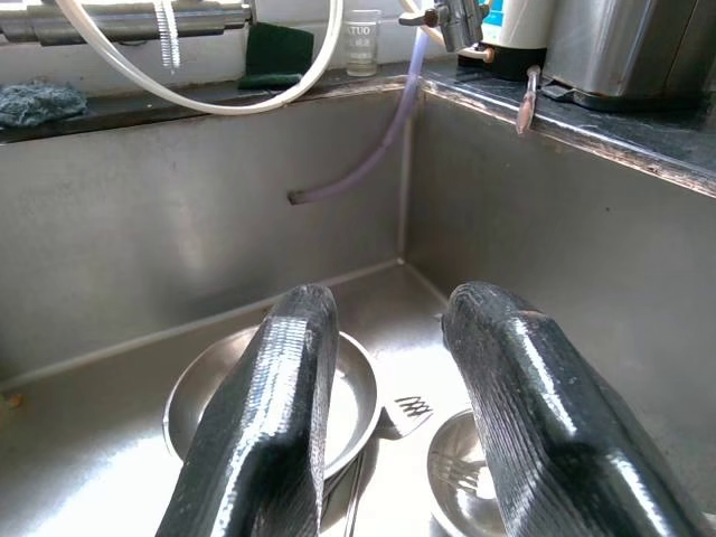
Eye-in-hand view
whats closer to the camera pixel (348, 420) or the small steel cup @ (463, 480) The small steel cup @ (463, 480).
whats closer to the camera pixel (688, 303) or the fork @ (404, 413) Pixel (688, 303).
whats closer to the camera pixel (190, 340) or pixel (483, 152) Pixel (483, 152).
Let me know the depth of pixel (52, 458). About 36.8cm.
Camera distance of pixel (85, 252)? About 39.8cm.
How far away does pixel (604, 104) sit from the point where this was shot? About 35.7cm.
